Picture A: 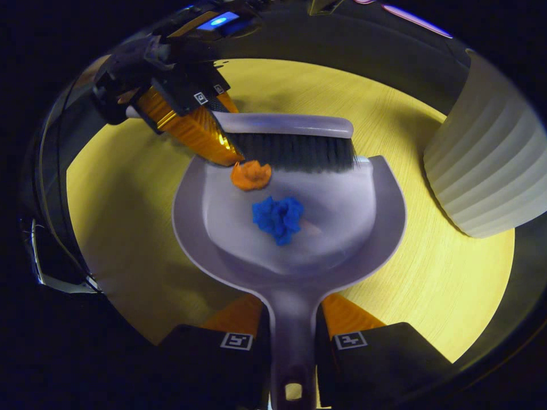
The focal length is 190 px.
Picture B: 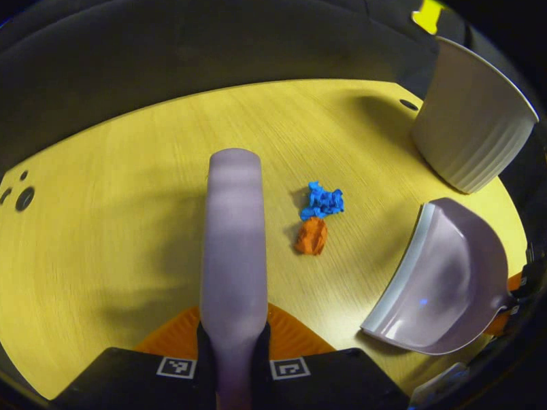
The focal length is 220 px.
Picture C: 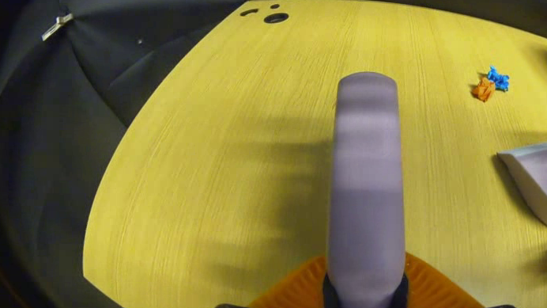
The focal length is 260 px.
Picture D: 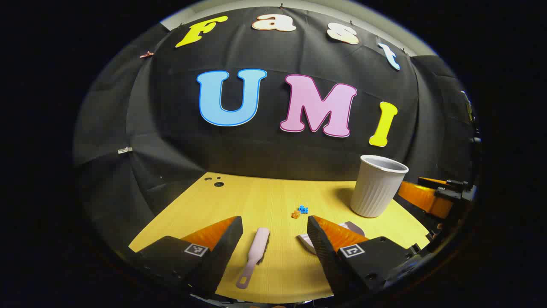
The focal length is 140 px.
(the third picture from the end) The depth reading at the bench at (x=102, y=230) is 17.8 cm.
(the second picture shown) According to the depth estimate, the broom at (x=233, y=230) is 11.8 cm from the camera.
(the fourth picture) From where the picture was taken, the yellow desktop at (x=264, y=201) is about 56.2 cm away.
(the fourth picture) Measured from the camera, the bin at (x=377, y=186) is 37.7 cm away.
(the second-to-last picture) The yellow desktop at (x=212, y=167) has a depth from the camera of 30.8 cm.
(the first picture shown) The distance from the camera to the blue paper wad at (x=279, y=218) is 15.7 cm.
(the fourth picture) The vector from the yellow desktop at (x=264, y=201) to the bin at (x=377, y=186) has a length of 45.9 cm.
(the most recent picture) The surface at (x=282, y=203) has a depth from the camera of 55.2 cm.
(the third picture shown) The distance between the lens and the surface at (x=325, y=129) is 29.8 cm.
